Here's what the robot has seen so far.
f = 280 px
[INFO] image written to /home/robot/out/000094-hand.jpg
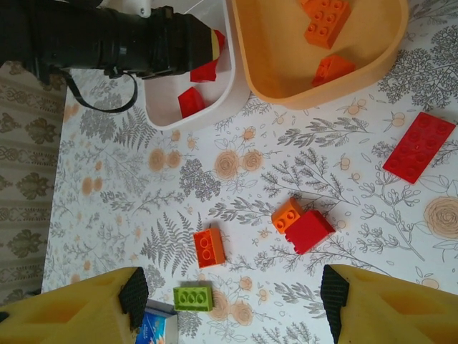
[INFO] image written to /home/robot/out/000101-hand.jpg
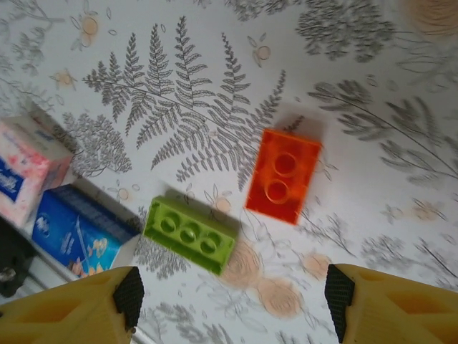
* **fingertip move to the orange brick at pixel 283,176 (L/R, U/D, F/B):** Right: 1.1 inches, up: 0.2 inches, forward: 2.6 inches.
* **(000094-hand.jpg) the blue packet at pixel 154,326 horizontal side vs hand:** Left.
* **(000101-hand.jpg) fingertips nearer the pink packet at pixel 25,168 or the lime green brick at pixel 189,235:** The lime green brick.
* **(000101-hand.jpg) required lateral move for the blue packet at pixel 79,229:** Left.
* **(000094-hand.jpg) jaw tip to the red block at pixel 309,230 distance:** 8.7 inches.
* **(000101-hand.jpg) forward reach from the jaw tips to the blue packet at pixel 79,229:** 3.8 inches.
